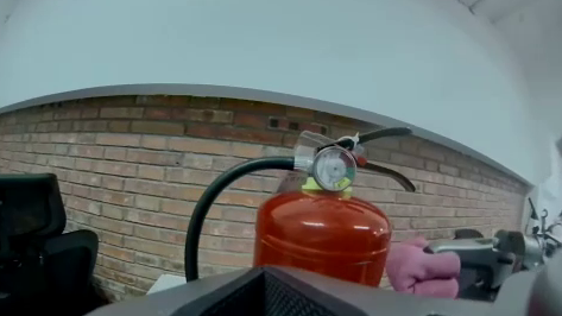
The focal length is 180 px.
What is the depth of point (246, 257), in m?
0.650
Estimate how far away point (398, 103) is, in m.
0.541
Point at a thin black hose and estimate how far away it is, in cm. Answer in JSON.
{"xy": [282, 163], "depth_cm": 17.2}
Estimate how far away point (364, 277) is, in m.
0.119
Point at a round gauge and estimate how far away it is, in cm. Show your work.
Pixel: (332, 163)
Opposite edges: (334, 146), (334, 190)
Size in the image = 190 - 146 = 44 px
True size ~ 3.7 cm
Depth = focal length * true size / size in the image = 180 * 3.7 / 44 = 15.1 cm
